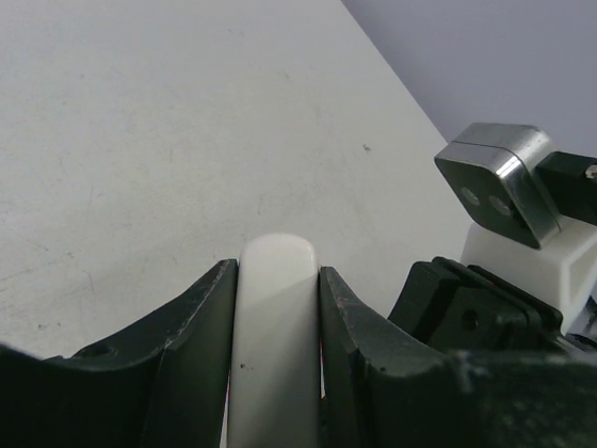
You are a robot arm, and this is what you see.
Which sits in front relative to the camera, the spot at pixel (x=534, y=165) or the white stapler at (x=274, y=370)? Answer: the white stapler at (x=274, y=370)
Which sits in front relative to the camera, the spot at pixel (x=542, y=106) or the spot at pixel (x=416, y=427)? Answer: the spot at pixel (x=416, y=427)
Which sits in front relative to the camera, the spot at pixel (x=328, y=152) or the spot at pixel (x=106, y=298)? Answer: the spot at pixel (x=106, y=298)
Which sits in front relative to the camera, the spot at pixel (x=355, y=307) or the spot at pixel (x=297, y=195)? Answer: the spot at pixel (x=355, y=307)
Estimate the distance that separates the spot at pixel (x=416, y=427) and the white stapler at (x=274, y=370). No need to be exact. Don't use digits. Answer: three inches
